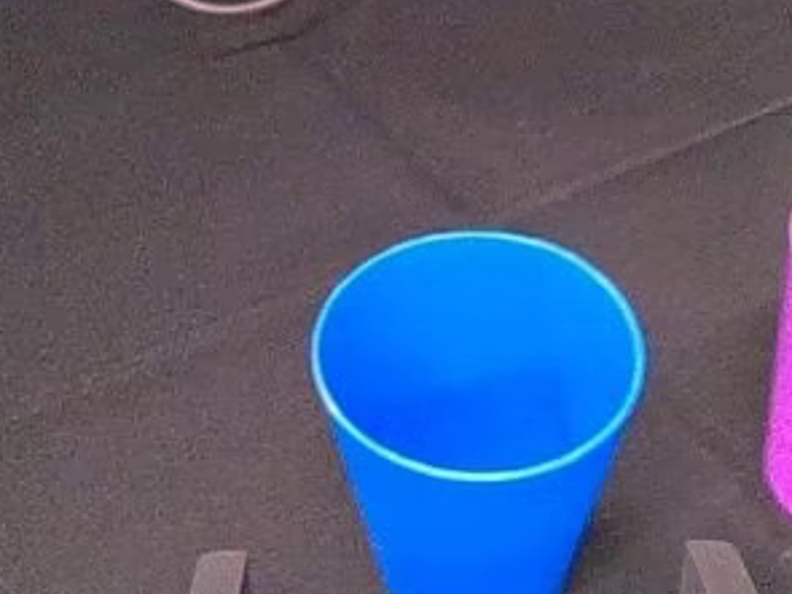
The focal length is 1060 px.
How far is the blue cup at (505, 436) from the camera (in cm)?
23.5
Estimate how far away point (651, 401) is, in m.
0.30
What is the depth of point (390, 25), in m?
0.44
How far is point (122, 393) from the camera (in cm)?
30.4
